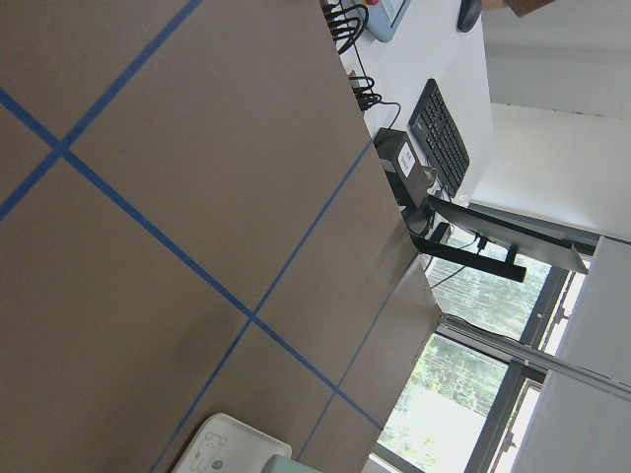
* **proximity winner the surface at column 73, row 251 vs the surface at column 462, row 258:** The surface at column 73, row 251.
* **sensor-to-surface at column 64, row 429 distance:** 55 centimeters.
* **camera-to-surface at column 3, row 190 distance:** 42 centimeters.
